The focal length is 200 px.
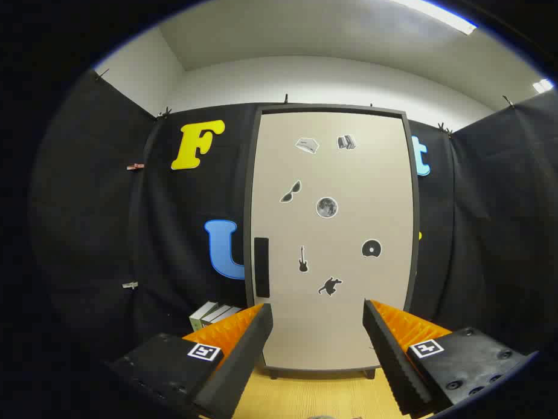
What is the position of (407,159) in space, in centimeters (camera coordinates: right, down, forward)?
(28.3, -13.5, 36.6)

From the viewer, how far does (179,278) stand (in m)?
0.828

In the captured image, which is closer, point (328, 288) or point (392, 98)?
point (328, 288)

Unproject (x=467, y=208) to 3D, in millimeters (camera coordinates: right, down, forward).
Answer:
(922, -24, 651)

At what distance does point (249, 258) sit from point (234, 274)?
45.6 cm

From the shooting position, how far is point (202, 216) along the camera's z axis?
859mm

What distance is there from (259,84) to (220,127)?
43.2cm

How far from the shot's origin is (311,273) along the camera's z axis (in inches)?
15.22

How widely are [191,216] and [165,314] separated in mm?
631

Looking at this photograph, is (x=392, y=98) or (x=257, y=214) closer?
(x=257, y=214)

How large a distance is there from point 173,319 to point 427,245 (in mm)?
1386

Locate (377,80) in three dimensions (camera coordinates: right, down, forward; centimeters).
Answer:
(58.2, -101.1, 92.3)

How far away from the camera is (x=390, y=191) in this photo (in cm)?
36.9

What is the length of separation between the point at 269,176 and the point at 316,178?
101 millimetres

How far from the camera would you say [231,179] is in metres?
0.861

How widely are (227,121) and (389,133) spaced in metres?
0.796

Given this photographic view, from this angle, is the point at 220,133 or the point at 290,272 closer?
the point at 290,272

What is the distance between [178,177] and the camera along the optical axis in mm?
886

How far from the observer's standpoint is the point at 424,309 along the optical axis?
693 mm

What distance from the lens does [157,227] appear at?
0.850 metres

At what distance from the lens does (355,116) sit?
1.321 feet
